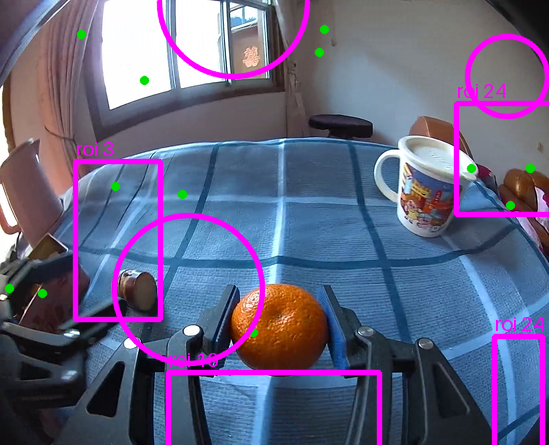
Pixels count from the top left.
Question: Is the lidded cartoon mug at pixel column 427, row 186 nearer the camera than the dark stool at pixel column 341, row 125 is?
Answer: yep

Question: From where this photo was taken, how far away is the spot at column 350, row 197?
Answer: 25.8 cm

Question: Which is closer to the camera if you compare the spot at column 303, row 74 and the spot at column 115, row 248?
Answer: the spot at column 115, row 248

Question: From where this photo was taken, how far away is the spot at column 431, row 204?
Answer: 17.1 cm

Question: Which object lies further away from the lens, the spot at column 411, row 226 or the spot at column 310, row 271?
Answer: the spot at column 411, row 226

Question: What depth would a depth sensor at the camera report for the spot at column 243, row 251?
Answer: 20.0 cm

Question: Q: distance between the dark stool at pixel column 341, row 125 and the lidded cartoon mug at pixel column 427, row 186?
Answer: 170.4 cm

